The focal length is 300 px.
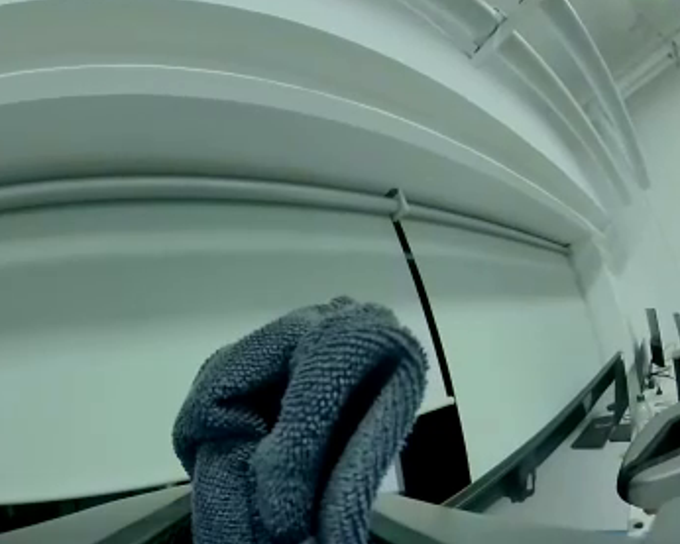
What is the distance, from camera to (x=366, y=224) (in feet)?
2.80

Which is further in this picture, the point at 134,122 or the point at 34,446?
the point at 134,122

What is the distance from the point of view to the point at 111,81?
380 mm

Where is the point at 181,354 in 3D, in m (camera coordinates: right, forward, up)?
(-0.266, 0.441, -0.136)

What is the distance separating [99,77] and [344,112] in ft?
1.59

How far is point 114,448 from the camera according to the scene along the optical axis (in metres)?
0.31

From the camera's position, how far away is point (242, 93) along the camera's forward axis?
1.699 ft

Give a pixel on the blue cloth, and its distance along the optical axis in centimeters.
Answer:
(301, 468), 4.9 centimeters

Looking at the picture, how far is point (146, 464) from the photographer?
0.33 meters

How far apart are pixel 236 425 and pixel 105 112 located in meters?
0.58

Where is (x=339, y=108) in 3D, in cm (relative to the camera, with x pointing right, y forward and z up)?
(1.1, 65.5, 36.0)

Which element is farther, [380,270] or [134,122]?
[380,270]

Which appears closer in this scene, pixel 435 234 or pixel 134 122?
pixel 134 122

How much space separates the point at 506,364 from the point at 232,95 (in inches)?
41.93

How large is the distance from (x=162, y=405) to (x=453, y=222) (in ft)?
3.48

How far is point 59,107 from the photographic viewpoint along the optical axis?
1.096 feet

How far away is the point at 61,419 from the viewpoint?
0.930 ft

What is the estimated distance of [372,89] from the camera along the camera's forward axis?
795 mm
